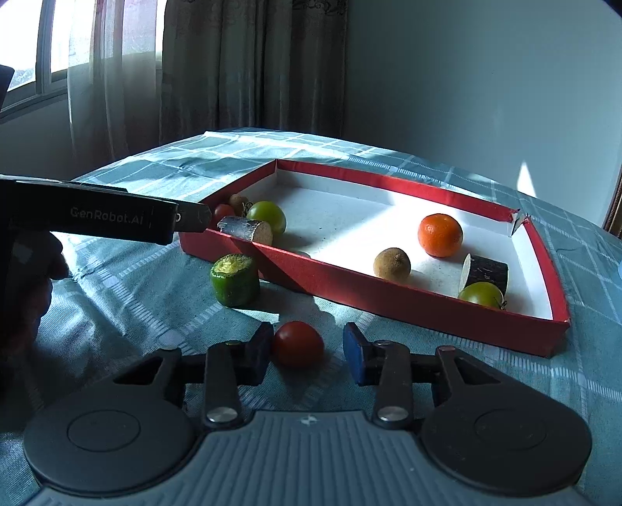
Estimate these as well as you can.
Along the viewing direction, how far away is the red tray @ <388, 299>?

18.0 centimetres

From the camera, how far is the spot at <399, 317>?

18.6 centimetres

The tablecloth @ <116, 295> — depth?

19.2 centimetres

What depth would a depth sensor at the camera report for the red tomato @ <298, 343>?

14.3 centimetres

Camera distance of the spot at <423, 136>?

105.1 centimetres

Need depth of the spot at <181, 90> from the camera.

83.2 centimetres

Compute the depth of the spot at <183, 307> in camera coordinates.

19.2 centimetres

